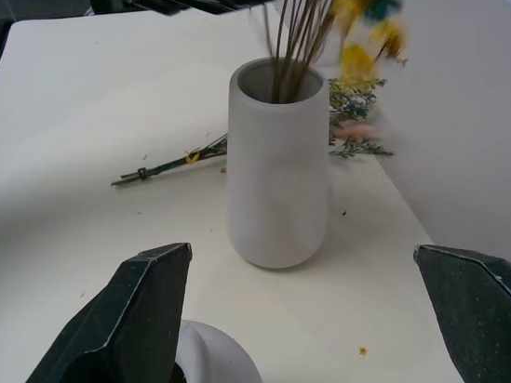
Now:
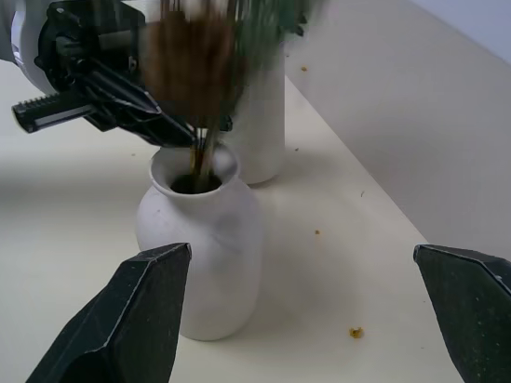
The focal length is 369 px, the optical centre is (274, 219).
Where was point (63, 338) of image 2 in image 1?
on the gripper
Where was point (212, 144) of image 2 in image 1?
moved
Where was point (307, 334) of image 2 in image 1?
out of view
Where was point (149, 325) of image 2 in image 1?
on the gripper
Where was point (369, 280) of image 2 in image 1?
out of view
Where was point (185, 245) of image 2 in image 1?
on the gripper
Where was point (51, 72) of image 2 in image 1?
moved
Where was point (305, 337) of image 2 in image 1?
out of view
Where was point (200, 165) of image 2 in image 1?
moved
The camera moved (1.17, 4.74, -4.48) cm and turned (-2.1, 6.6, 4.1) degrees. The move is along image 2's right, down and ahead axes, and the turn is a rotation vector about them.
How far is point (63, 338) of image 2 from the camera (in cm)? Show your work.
Same point in image 1: it moves with the camera, so can't triangulate
Depth ≈ 5.9 cm
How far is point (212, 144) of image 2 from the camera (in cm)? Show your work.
Same point in image 1: it moved, so can't triangulate
Depth ≈ 16.8 cm
